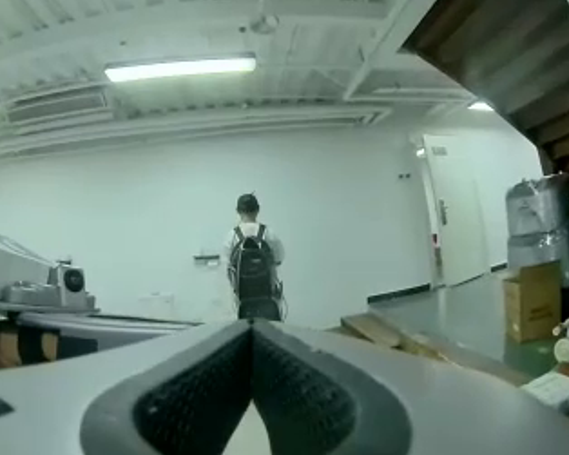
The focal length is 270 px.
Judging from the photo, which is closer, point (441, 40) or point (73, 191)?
point (441, 40)

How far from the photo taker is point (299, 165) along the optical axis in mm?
3254

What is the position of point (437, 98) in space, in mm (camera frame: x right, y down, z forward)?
(1888, -1492, 2908)

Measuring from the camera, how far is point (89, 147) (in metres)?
2.853

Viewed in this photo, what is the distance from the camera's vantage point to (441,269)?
11.011ft

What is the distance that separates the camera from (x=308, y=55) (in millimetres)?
2351

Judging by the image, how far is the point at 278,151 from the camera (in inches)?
127.17

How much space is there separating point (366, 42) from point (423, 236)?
2.444 meters

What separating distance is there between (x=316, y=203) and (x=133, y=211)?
2175 mm

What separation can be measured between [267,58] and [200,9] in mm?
924

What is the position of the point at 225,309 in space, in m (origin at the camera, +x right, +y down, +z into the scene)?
(-0.647, 0.929, 3.015)

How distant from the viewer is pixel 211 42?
198.2 centimetres

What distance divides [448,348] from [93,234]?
3640 mm

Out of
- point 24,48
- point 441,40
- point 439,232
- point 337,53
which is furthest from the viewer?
point 439,232

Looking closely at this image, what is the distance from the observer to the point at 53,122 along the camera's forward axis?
7.552ft

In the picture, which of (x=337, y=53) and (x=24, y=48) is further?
(x=337, y=53)

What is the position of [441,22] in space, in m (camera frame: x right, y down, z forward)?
(1.304, -1.570, 1.698)

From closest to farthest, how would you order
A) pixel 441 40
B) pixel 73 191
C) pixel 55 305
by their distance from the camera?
pixel 55 305, pixel 441 40, pixel 73 191

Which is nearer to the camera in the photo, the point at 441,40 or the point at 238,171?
the point at 441,40

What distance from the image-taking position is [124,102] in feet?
8.616

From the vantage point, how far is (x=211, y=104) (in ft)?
9.939

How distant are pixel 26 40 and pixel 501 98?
4146 mm

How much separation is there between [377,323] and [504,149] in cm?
347.1
